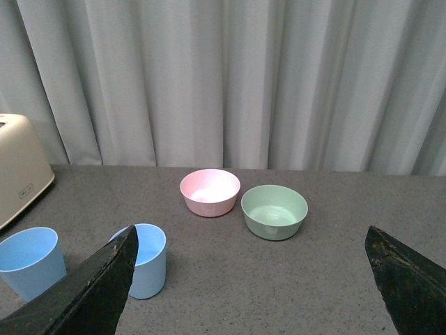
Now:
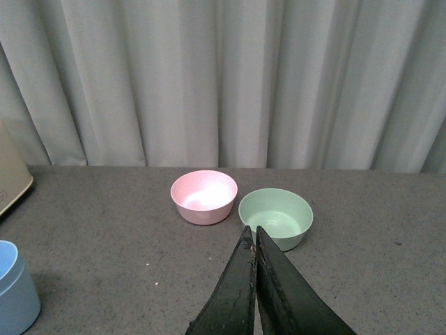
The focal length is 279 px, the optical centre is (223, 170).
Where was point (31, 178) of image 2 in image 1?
[53, 174]
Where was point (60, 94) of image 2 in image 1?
[82, 99]
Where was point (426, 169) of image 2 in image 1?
[416, 173]
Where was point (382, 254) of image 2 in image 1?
hidden
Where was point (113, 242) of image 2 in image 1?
hidden
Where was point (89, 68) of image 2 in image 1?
[109, 76]
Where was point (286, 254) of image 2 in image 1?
[283, 242]
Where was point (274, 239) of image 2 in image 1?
[271, 228]
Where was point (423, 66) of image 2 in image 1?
[409, 77]
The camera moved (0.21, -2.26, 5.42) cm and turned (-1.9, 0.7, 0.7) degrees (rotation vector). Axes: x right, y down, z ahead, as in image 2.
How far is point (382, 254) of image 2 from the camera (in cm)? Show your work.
Same point in image 1: hidden, so can't triangulate
Depth ≈ 43.2 cm
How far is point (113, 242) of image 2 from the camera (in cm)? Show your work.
Same point in image 1: hidden, so can't triangulate
Depth ≈ 45.4 cm
